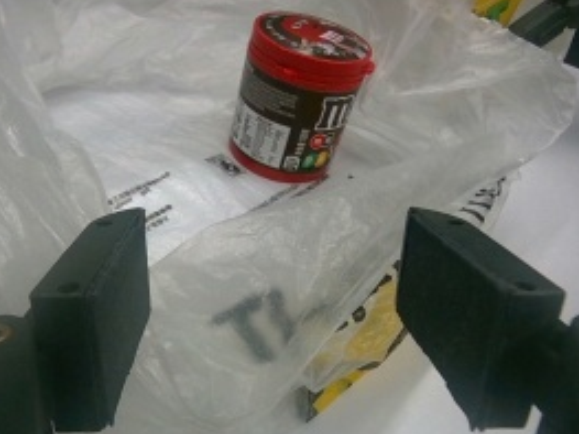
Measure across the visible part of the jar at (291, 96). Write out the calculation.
True size: about 6.1 cm
Edge pixels: (240, 84), (351, 112)
Size in the image = sqrt((351 - 240)^2 + (112 - 84)^2) = 114 px
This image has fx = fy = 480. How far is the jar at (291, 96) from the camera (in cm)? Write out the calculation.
Depth = focal length * true size / size in the image = 480 * 6.1 / 114 = 25.7 cm
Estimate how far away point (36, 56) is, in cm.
25.6
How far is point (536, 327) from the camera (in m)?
0.07
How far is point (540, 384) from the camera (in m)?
0.08
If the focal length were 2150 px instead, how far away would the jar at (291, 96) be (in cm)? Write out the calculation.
Depth = focal length * true size / size in the image = 2150 * 6.1 / 114 = 115.0 cm
